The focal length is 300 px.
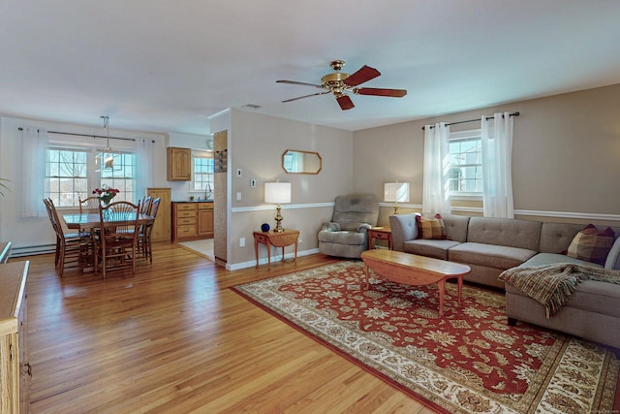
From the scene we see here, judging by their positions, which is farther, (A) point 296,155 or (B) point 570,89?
(A) point 296,155

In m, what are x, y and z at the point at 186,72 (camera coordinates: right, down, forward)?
(-1.25, -1.36, 3.05)

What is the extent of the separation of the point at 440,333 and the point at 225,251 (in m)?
3.27

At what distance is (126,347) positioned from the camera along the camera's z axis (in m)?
2.38

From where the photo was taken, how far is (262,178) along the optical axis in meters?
4.86

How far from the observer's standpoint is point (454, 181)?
4859 millimetres

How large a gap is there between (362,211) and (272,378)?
157 inches

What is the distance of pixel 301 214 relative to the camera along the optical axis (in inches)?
216

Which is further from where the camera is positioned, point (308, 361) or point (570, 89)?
point (570, 89)

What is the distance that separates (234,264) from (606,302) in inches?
162

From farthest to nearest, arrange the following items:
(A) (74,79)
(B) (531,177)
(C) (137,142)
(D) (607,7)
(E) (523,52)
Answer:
(C) (137,142) > (B) (531,177) > (A) (74,79) > (E) (523,52) > (D) (607,7)

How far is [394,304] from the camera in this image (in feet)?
10.5

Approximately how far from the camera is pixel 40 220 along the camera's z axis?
5488 millimetres

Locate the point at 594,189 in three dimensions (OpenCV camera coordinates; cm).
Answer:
(340, -21, 361)

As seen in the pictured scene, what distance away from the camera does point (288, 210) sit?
527 cm

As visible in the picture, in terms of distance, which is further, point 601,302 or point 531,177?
point 531,177

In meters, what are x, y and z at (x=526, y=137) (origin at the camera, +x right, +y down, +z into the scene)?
(2.93, -0.94, 4.09)

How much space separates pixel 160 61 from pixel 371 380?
3.16m

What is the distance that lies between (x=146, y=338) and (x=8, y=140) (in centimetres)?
516

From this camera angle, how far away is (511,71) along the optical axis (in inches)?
120

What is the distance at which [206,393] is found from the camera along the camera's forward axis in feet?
6.14

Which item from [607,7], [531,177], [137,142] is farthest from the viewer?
[137,142]

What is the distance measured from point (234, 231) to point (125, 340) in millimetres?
2275
